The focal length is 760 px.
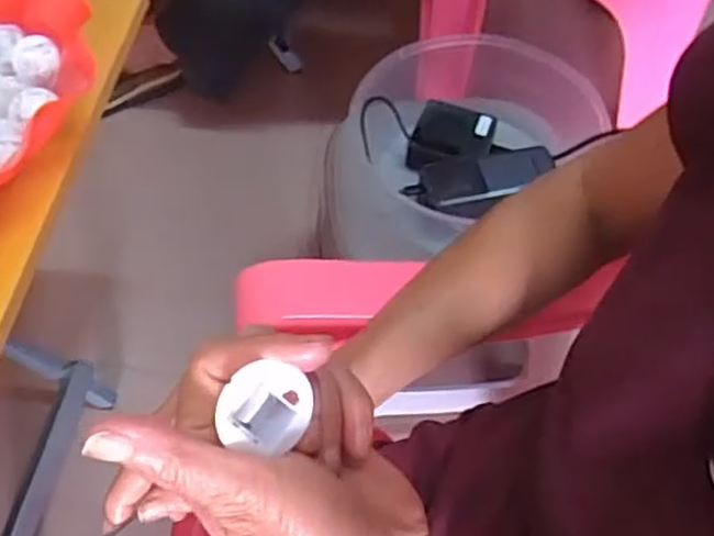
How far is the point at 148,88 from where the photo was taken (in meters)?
1.237

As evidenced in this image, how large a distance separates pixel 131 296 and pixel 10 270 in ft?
1.980

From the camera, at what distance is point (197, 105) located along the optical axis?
126.1cm

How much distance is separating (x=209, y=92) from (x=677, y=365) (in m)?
1.095

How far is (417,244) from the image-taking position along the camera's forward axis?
0.741 meters

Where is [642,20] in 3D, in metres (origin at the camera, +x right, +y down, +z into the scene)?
(0.389, -0.338, 1.034)

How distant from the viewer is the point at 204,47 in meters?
1.257

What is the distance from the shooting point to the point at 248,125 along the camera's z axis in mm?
1265

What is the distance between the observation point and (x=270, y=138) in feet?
4.014

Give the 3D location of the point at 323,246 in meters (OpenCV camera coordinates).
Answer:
(-0.035, -0.022, 0.788)

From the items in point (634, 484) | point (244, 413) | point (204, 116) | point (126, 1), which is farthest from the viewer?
point (204, 116)

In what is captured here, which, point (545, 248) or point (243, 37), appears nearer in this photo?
point (545, 248)

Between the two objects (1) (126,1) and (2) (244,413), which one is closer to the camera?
(2) (244,413)

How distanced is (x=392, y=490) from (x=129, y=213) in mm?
932

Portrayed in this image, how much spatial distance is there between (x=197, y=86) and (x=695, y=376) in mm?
1114

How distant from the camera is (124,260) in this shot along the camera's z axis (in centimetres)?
109.2

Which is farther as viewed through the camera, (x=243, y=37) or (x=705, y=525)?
(x=243, y=37)

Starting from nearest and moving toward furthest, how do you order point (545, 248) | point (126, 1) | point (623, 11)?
point (545, 248)
point (126, 1)
point (623, 11)

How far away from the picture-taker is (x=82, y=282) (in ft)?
3.466

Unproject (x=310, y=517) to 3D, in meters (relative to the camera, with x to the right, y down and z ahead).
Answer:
(-0.015, 0.079, 0.238)

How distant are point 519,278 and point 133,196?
82.4cm

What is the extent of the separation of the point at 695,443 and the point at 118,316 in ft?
2.956

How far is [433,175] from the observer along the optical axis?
783mm
